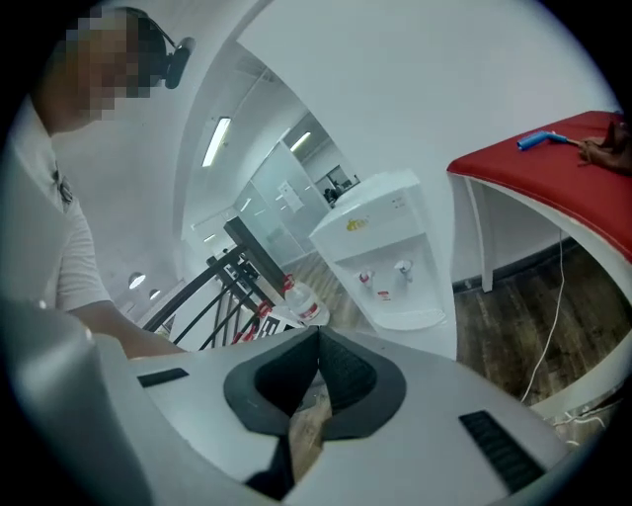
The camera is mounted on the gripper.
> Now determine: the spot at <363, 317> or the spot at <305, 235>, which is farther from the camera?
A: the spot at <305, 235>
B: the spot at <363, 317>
A: the spot at <305, 235>
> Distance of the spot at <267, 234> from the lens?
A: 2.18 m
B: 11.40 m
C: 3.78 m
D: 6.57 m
C: 3.78 m
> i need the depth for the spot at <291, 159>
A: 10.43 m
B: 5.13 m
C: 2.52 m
C: 2.52 m
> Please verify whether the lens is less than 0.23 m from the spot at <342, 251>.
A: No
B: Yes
A: No
